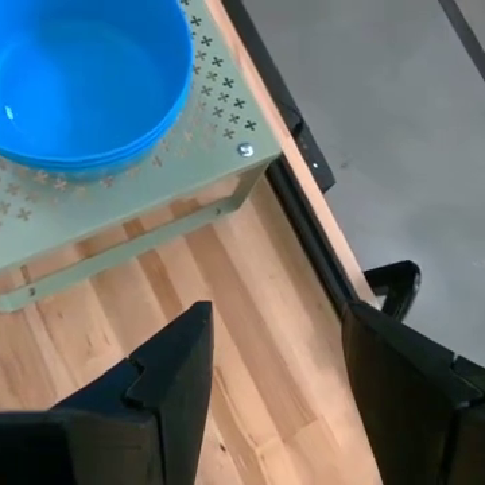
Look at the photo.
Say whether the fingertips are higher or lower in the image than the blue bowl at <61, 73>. lower
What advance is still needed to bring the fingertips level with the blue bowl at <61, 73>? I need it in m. 0.165
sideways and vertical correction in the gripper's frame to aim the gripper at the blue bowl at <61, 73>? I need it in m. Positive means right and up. [-0.111, 0.059]
